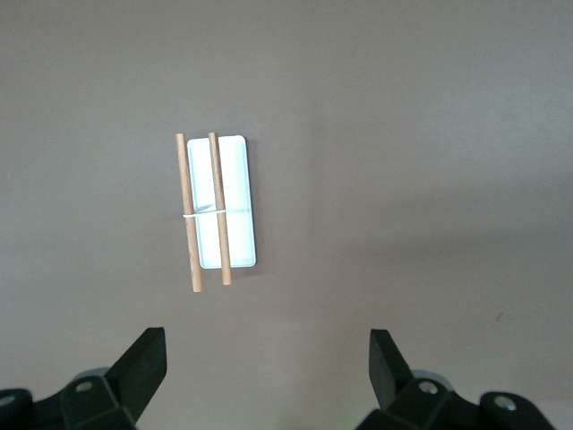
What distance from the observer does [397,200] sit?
0.625 m

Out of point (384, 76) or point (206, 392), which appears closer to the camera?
point (384, 76)

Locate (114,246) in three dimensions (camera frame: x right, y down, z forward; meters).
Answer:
(-0.341, 0.054, 0.672)

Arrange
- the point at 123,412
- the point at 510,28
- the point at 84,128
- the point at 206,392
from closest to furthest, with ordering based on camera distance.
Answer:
1. the point at 123,412
2. the point at 510,28
3. the point at 84,128
4. the point at 206,392

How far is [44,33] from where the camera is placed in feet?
2.059

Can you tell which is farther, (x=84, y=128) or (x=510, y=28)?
(x=84, y=128)

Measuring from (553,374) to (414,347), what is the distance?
0.263 m

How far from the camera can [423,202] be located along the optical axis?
0.623 m

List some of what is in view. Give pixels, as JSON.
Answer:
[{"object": "white rack", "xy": [224, 202]}]

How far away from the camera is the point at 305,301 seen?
0.661m

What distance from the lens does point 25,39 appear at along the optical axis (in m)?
0.631

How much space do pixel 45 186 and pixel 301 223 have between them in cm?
49.9

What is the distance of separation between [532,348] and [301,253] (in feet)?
1.537

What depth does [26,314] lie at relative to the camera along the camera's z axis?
0.702 m

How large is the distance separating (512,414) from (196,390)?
721 millimetres

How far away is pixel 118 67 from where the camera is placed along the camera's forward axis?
0.627m

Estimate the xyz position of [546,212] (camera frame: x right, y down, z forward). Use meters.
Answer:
(0.457, -0.011, 0.611)

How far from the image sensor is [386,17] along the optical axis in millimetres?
586
